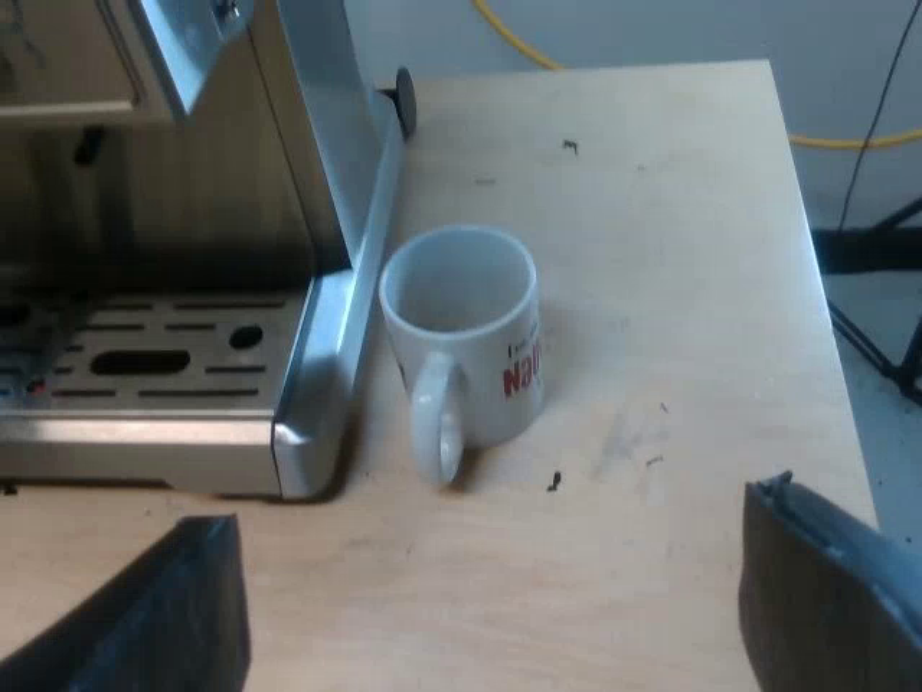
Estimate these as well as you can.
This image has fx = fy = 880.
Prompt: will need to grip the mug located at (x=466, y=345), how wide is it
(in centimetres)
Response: approximately 7.8 centimetres

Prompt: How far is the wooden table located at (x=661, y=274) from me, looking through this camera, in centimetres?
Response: approximately 57.9 centimetres

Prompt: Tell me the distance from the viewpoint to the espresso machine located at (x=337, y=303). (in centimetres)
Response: approximately 51.3 centimetres

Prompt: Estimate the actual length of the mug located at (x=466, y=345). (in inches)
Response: approximately 5.0 inches

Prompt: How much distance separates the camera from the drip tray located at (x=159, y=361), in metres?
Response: approximately 0.494 metres

